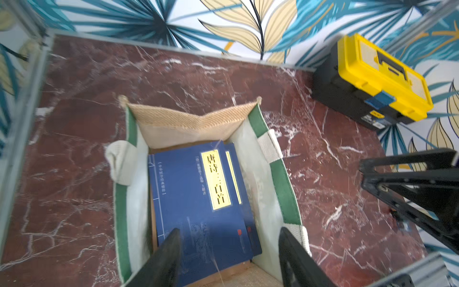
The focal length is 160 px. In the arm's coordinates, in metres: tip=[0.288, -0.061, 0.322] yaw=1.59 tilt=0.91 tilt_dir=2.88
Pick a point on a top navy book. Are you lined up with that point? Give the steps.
Top navy book: pixel (193, 218)
Going straight down, the gripper lands at: (189, 221)
Error right in the picture ≈ 0.006 m
Error up in the picture ≈ 0.005 m
Picture right, in the arm's axes = (cos(yaw), sin(yaw)) = (cos(1.59), sin(1.59)) = (-0.019, 1.000)
Picture up, in the arm's axes = (-sin(yaw), cos(yaw)) = (-1.000, -0.019)
Move = error right × picture right + error up × picture up = 0.006 × (-0.019, 1.000) + 0.005 × (-1.000, -0.019) = (-0.005, 0.006) m
Goal = tip + move = (0.288, -0.061) + (-0.005, 0.006) = (0.283, -0.055) m
Distance to move = √((-0.005)² + 0.006²) = 0.008 m
Lined up (within 0.02 m)? 0.008 < 0.02, so yes
